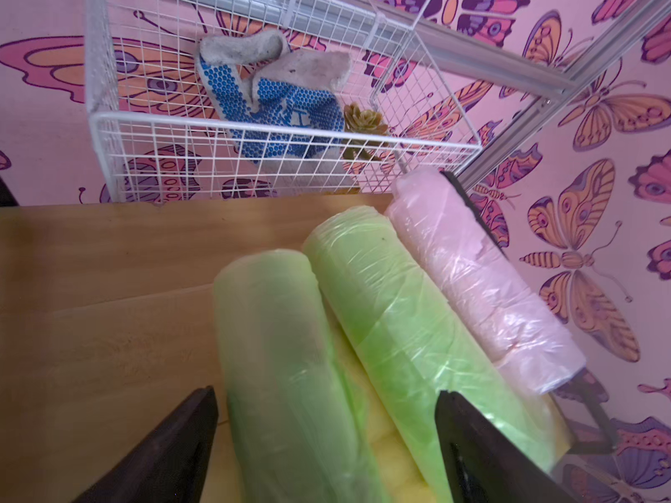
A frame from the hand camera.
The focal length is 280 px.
Prompt: Which side of the pink roll @ column 524, row 339 is the inner side, facing the green roll @ column 421, row 355, in the image, right or left?
Response: left

Prompt: Would it be a mistake to describe the green roll @ column 421, row 355 as being to the right of the pink roll @ column 524, row 339 in this photo?
Response: yes

